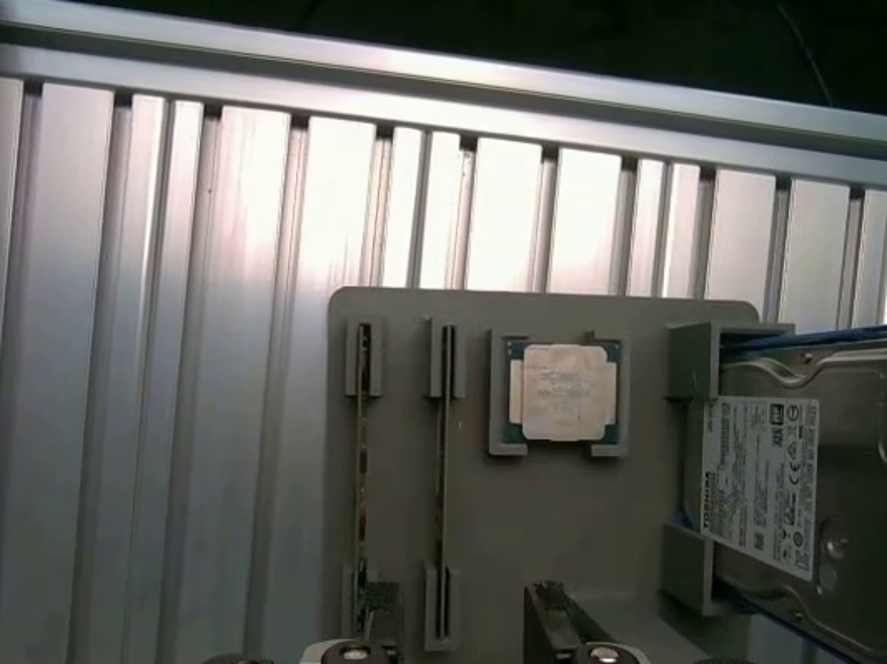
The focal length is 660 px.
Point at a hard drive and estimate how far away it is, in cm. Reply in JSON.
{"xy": [871, 593], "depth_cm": 19.3}
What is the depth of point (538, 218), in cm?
31.6
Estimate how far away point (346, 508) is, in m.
0.302
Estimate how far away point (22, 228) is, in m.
0.299
